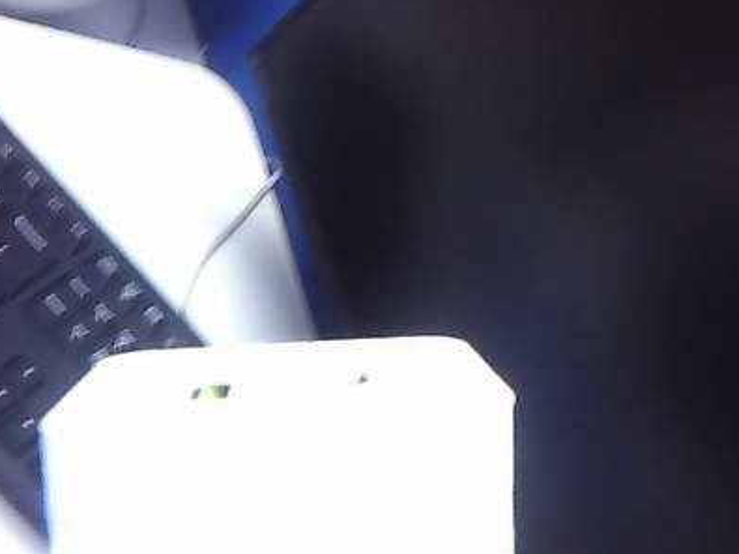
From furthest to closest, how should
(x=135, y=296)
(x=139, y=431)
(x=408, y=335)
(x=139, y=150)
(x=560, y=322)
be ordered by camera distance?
1. (x=139, y=150)
2. (x=135, y=296)
3. (x=408, y=335)
4. (x=560, y=322)
5. (x=139, y=431)

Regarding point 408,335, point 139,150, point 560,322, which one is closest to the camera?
point 560,322

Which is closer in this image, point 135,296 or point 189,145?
point 135,296

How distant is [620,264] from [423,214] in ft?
0.35

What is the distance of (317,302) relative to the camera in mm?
652

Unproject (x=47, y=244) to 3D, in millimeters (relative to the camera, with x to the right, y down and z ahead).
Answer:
(-178, -18, 477)

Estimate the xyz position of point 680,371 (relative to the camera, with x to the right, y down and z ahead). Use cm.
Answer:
(11.8, 3.6, 32.3)

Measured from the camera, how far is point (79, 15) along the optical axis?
652 mm

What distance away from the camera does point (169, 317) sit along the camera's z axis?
1.679 feet

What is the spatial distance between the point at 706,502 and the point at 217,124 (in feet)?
1.55

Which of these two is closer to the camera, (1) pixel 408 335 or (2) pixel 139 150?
(1) pixel 408 335

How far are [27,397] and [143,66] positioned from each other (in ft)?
0.98

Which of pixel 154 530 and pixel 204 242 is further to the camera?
pixel 204 242

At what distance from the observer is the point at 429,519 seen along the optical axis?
7.6cm

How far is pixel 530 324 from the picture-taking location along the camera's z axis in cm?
37.0

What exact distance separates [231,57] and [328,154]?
0.29 metres

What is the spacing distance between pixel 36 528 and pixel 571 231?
0.29 m

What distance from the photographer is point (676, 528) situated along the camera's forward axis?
325 millimetres

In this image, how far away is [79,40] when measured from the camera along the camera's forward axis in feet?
1.98

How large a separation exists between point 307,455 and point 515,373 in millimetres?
309

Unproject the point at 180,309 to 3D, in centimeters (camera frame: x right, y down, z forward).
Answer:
(-12.3, 2.1, 55.9)

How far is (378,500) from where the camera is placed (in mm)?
77

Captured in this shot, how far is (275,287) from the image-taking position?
2.072 ft
